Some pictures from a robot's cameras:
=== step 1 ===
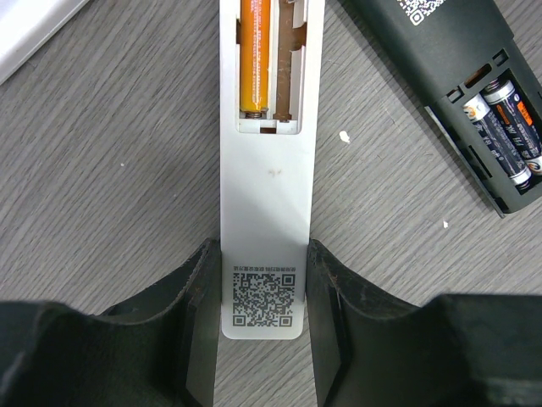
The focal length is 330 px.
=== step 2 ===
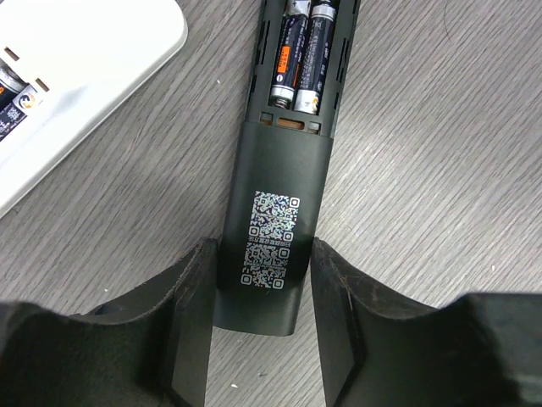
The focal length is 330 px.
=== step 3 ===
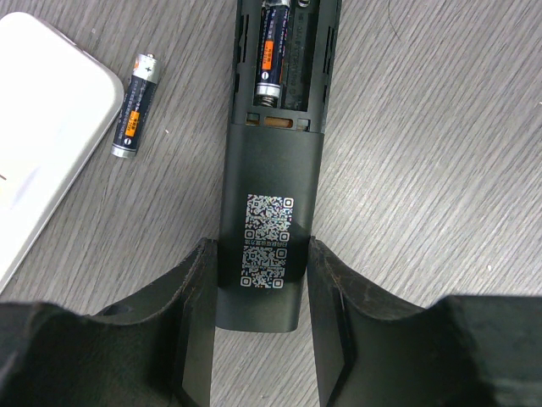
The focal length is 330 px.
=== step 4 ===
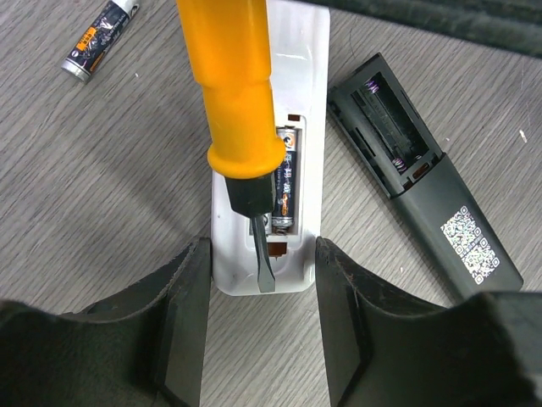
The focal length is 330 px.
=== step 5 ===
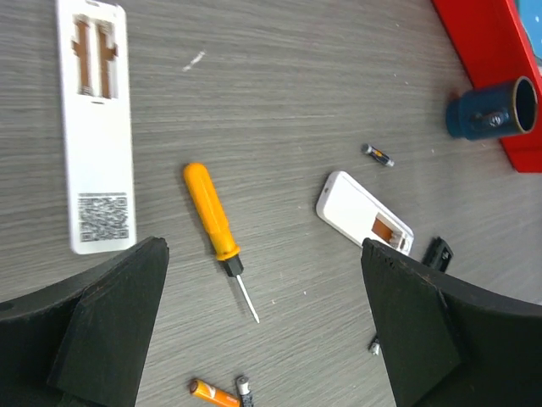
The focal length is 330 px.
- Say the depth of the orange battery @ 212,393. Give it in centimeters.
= 24.5
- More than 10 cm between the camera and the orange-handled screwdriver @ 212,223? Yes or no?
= Yes
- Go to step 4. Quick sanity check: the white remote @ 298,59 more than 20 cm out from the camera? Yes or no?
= No
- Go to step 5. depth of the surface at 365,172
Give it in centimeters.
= 34.6
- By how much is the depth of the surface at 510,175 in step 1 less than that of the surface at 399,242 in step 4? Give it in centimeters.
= 4.5
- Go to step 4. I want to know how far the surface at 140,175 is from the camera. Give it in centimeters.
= 14.5
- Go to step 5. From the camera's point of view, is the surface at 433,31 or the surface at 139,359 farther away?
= surface at 433,31
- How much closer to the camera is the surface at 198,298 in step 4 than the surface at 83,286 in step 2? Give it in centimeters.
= 3.8
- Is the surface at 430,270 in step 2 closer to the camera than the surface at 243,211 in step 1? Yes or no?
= No
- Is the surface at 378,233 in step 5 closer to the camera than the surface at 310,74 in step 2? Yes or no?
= No
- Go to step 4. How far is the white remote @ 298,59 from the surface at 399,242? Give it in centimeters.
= 10.8
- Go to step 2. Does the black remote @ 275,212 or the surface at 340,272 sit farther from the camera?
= black remote @ 275,212
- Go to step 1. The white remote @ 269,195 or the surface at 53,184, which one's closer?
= white remote @ 269,195
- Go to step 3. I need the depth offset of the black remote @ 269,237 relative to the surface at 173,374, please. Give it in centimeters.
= 6.5
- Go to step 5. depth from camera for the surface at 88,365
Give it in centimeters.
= 8.4
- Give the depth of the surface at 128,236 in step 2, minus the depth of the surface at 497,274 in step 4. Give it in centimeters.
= -3.0
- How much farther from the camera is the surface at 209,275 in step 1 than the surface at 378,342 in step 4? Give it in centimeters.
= 3.8
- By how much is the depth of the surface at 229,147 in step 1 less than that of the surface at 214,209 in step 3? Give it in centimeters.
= 3.1
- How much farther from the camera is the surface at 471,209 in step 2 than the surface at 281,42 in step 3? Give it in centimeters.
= 3.7
